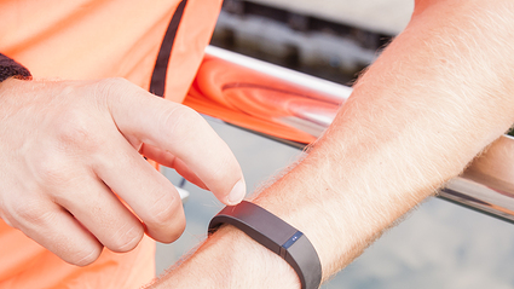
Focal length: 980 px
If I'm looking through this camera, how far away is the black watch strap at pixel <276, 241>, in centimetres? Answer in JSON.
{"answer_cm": 49.0}

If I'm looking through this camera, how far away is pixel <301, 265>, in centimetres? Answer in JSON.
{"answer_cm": 49.2}

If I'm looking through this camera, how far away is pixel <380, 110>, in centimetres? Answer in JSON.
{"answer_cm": 56.2}

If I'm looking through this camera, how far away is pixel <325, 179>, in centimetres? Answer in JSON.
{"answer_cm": 53.5}

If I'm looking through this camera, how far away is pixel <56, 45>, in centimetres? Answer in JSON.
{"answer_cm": 57.1}

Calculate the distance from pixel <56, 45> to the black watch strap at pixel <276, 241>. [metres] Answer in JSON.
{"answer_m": 0.184}

